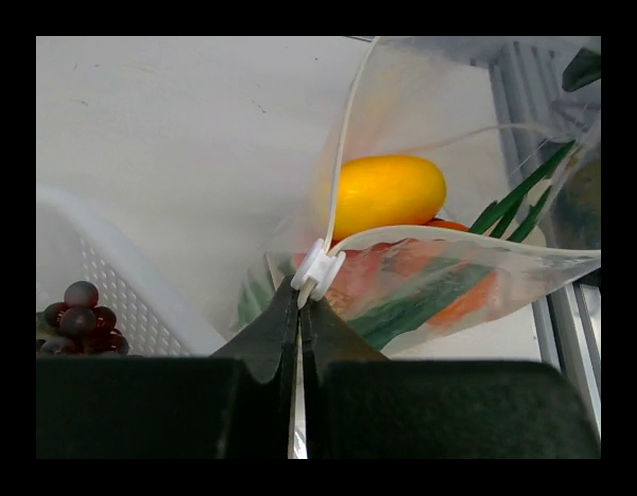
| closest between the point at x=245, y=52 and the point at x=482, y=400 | The point at x=482, y=400 |
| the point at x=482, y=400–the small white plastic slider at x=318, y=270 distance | 9.1 cm |
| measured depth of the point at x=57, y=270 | 29.1 cm |
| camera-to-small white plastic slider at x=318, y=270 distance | 12.2 cm |
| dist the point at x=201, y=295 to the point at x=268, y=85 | 27.7 cm |
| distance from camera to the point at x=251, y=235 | 38.8 cm |
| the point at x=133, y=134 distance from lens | 41.9 cm |
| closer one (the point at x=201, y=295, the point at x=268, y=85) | The point at x=201, y=295 |
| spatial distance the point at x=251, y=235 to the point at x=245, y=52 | 26.8 cm |
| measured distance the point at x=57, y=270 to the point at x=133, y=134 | 18.6 cm |
